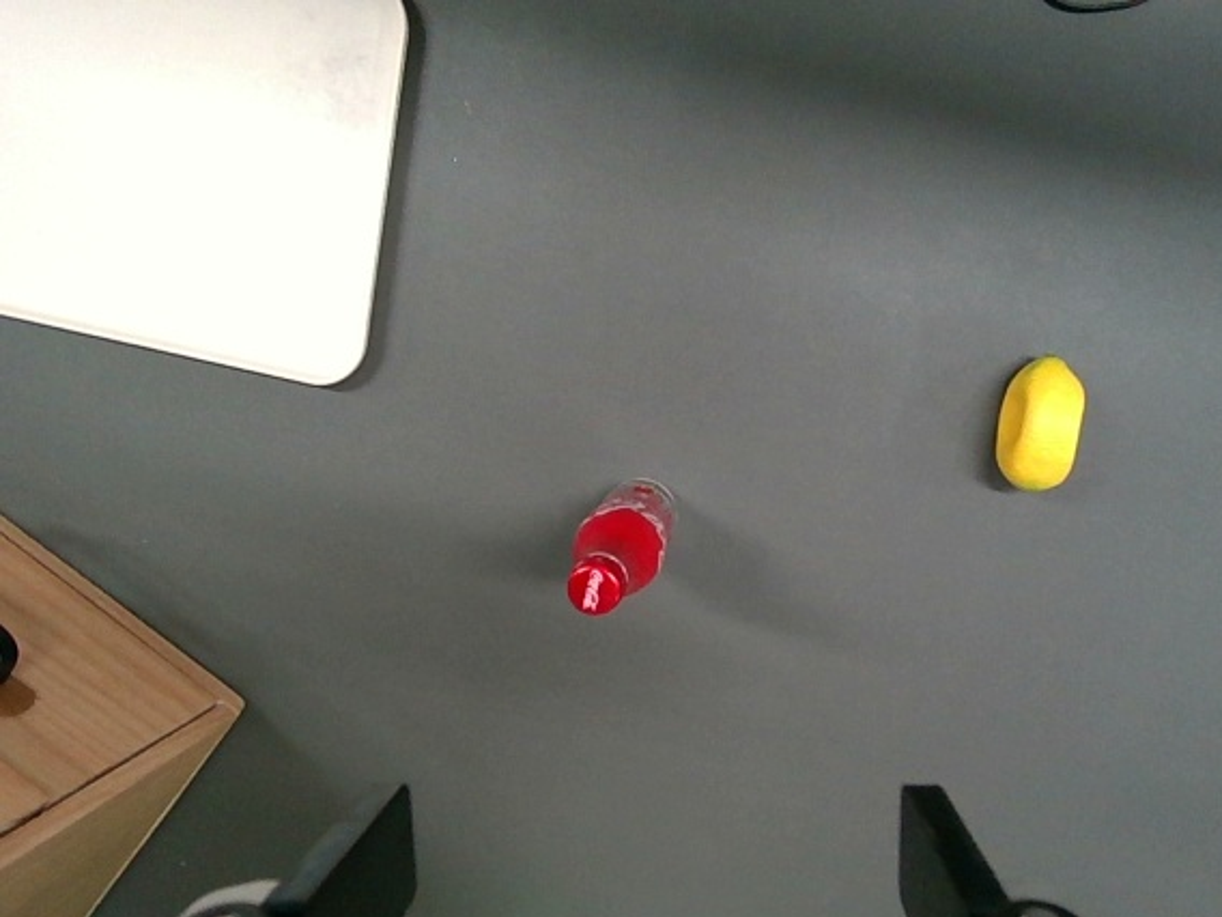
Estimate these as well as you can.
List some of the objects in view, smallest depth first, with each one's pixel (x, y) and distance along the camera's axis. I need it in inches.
1. red bottle: [620, 547], 17.3 in
2. yellow computer mouse: [1042, 410], 20.4 in
3. white board: [205, 179], 22.2 in

